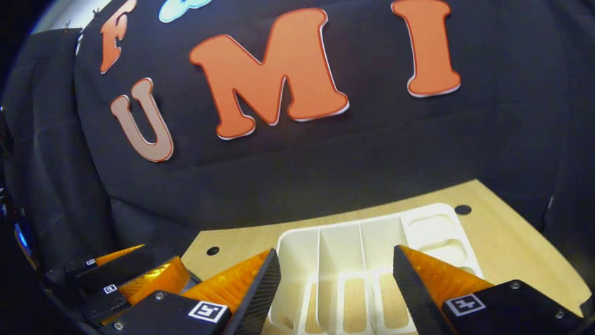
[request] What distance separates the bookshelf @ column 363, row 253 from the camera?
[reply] 16.2 in.
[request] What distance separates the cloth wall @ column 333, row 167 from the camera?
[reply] 23.5 in.
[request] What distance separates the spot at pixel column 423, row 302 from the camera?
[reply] 3.0 in.
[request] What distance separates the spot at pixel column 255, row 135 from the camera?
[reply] 22.3 in.
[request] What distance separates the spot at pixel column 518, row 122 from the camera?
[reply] 16.2 in.
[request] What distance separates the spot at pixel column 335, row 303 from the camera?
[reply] 15.8 in.
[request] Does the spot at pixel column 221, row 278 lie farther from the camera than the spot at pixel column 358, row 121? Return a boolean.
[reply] False
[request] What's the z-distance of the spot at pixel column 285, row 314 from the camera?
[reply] 13.3 in.
